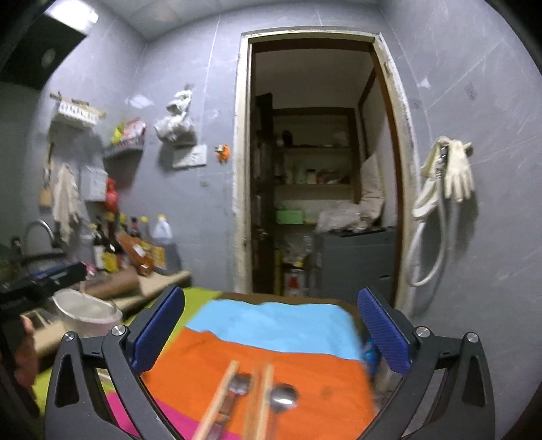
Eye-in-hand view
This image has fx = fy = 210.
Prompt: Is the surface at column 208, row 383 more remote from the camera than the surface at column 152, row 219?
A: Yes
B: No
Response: B: No

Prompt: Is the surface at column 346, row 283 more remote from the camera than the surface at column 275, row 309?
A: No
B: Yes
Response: B: Yes

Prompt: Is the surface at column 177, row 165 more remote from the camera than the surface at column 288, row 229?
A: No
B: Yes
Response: A: No

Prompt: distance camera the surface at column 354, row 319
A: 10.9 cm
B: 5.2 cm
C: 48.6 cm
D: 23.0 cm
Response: C: 48.6 cm

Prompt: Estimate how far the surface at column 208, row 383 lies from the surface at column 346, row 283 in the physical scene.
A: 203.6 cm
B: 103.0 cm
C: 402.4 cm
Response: B: 103.0 cm

